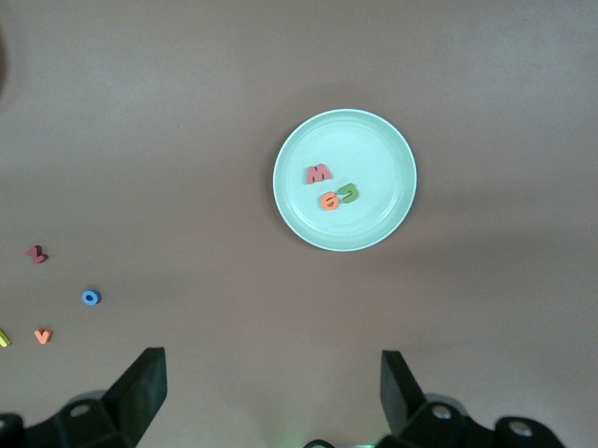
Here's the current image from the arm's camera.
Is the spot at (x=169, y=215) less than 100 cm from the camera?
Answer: yes
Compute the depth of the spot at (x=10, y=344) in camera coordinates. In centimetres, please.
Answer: 61.2 cm
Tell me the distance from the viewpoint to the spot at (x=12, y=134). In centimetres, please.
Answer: 52.4 cm
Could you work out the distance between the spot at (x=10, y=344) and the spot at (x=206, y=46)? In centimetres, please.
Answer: 58.1 cm
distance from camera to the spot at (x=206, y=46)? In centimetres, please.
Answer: 48.8 cm
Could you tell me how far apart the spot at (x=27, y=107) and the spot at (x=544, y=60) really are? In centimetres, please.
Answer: 71.3 cm
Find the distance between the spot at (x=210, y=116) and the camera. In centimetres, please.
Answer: 51.1 cm
